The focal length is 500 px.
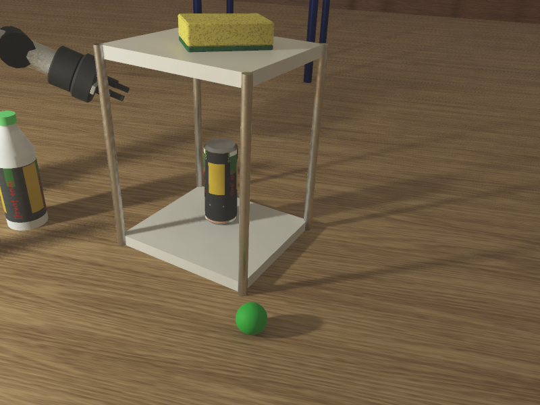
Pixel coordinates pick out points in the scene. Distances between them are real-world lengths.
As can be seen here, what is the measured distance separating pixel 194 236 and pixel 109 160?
0.569ft

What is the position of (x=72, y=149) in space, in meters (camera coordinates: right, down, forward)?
(-0.435, -0.117, 1.096)

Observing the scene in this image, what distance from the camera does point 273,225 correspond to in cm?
82.0

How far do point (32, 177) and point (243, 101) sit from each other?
41.8 centimetres

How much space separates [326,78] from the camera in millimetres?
1708

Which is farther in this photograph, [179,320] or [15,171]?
[15,171]

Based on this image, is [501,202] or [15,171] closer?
[15,171]

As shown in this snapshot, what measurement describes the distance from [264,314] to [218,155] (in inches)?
10.27

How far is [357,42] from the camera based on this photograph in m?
2.275

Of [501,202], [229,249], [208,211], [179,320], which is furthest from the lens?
[501,202]

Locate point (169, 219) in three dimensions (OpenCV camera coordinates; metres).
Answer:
(-0.167, 0.028, 0.822)

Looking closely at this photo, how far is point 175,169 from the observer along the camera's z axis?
102.9cm

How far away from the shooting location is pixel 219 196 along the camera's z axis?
0.784m

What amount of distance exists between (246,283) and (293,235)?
155mm

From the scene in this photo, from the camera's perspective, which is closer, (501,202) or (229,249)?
(229,249)

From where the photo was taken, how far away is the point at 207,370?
57.0 centimetres

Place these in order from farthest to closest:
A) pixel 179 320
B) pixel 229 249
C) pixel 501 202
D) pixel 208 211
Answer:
1. pixel 501 202
2. pixel 208 211
3. pixel 229 249
4. pixel 179 320

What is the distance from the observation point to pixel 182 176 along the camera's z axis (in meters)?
1.003

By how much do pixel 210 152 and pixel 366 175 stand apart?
1.368 feet

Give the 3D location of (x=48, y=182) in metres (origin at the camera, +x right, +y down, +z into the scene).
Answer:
(-0.425, -0.038, 0.956)

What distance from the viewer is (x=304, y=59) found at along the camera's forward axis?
660 mm

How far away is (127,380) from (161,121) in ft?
2.745

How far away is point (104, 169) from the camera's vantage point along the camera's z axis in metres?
1.015
